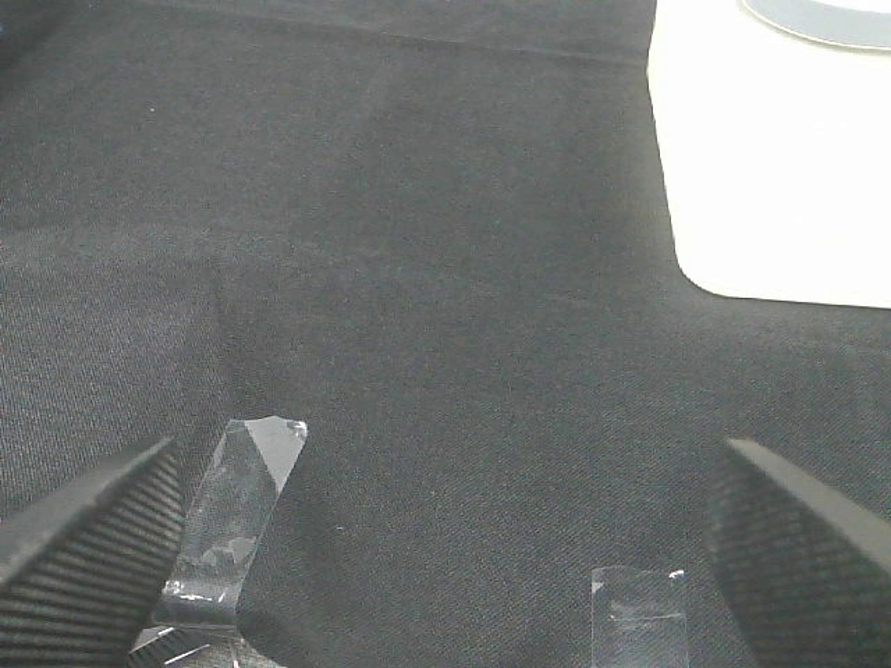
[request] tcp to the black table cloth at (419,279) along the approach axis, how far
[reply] 35cm
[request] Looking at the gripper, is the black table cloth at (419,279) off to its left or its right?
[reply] Left
